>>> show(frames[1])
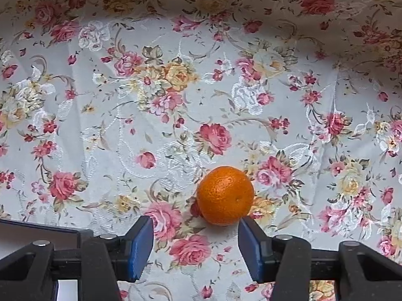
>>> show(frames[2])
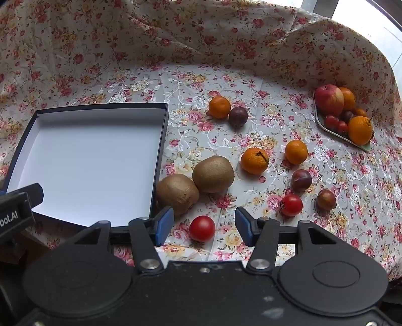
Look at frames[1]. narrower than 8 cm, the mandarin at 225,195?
yep

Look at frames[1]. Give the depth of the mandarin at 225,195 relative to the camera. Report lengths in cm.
19.4 cm.

